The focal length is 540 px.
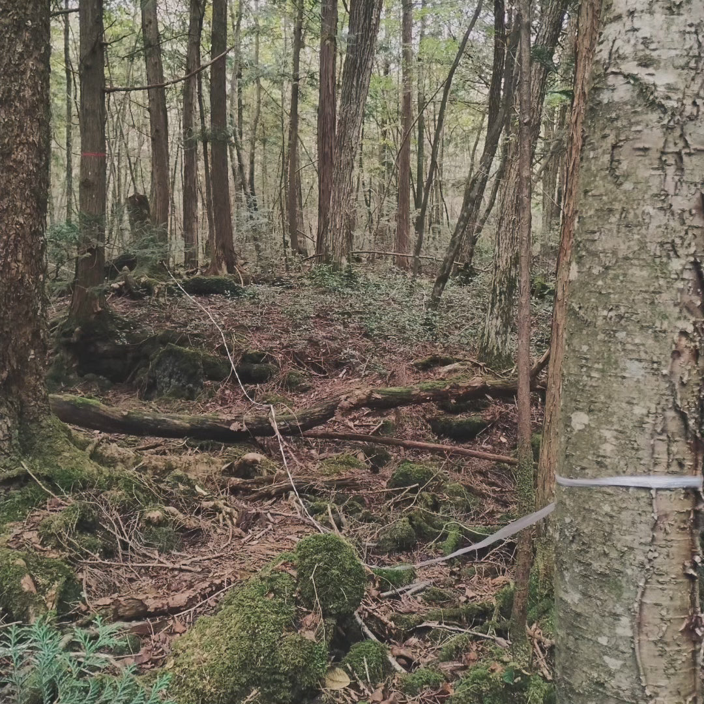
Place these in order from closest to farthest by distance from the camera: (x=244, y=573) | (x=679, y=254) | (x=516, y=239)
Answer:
(x=679, y=254)
(x=244, y=573)
(x=516, y=239)

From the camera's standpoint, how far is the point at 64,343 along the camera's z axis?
262 inches

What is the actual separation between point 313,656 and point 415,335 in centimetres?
644

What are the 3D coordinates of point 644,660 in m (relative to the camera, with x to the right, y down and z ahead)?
(0.72, 0.75, 1.31)

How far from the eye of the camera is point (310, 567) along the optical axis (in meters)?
2.55

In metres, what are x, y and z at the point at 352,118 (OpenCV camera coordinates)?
(0.01, -4.85, 11.12)

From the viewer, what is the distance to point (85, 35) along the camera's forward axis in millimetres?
6266

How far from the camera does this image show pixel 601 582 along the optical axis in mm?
1351

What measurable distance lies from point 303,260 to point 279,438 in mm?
8686

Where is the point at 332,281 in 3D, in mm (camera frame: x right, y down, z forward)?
(-387, -1375, 10406)

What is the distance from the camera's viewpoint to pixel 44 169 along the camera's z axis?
3.31 m

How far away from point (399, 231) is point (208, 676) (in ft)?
53.6

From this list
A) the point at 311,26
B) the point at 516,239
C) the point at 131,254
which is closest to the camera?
the point at 516,239

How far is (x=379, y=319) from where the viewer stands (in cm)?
885

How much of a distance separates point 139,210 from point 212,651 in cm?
865

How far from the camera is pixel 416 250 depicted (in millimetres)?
10594

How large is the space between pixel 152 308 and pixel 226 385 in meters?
2.72

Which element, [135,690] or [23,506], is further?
[23,506]

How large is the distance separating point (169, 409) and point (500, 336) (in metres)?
4.22

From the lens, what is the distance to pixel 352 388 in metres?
5.42

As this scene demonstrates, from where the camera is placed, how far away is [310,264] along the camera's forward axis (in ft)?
39.7

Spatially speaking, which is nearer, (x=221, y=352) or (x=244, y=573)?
(x=244, y=573)

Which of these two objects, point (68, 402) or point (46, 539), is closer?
point (46, 539)
